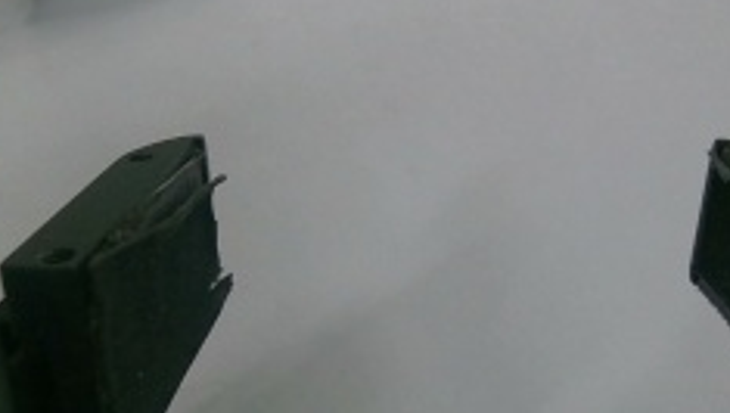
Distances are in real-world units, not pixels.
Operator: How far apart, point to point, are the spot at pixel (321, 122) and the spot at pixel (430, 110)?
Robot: Roughly 3.1 centimetres.
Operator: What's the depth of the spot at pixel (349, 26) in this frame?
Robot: Its depth is about 19.9 centimetres.
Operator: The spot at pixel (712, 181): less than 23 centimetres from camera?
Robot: Yes.
